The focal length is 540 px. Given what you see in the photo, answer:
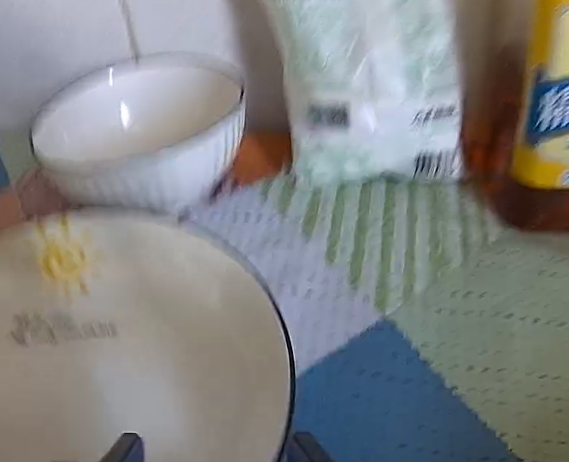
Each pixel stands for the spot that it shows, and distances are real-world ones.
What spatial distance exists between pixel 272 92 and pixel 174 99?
63mm

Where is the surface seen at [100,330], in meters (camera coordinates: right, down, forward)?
(-0.084, 0.045, 0.239)

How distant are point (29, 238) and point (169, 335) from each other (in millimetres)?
96

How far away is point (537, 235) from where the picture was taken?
0.906ft

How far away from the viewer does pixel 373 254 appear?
27.0 centimetres

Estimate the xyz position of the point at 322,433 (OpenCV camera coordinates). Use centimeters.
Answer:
(1.6, 7.7, 20.1)

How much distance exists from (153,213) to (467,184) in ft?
0.590

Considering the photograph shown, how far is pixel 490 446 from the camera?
191mm

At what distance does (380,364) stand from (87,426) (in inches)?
4.92

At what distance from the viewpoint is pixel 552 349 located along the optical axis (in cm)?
22.3

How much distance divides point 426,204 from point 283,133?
114 millimetres

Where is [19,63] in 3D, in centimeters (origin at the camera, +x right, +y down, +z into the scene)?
(-18.9, -13.1, 35.8)

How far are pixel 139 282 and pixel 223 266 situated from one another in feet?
0.158

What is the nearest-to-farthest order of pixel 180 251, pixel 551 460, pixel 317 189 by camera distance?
pixel 551 460, pixel 180 251, pixel 317 189

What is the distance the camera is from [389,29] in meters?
0.258

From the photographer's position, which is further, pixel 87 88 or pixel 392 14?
pixel 87 88

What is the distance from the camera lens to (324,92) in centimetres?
27.2

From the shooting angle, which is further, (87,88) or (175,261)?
(87,88)

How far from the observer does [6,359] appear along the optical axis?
0.750 feet

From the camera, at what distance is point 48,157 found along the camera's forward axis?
28.3cm

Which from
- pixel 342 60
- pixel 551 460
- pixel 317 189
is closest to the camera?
pixel 551 460

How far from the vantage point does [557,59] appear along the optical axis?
21.4 centimetres

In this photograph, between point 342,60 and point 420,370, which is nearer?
point 420,370
